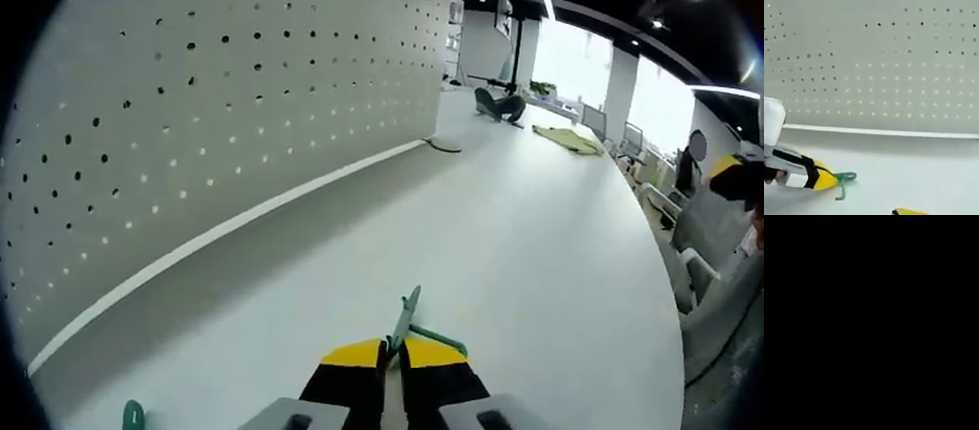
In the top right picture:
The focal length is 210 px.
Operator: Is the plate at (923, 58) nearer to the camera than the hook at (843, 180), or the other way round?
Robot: The hook
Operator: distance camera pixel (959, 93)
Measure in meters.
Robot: 0.394 m
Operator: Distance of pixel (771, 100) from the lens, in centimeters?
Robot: 23.7 cm
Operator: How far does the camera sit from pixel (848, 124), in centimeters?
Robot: 47.3 cm
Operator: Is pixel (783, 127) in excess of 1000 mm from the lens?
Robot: No
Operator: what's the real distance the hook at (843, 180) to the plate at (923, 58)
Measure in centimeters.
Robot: 26.0 cm
